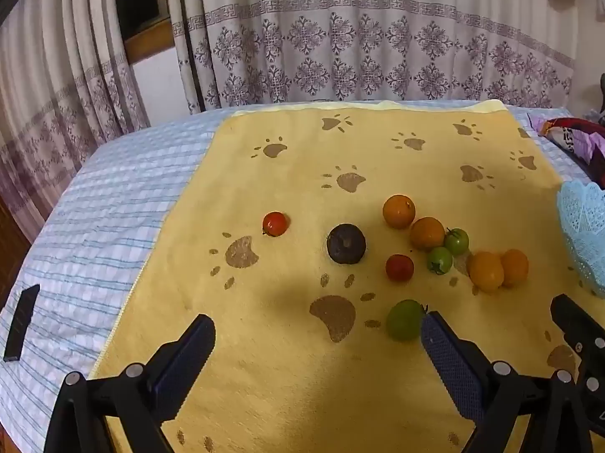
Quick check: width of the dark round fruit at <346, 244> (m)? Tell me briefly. It's about 0.038 m across.
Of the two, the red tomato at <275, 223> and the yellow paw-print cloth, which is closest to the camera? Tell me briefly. The yellow paw-print cloth is nearer.
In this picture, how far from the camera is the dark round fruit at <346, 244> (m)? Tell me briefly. It's roughly 0.247 m from the lens.
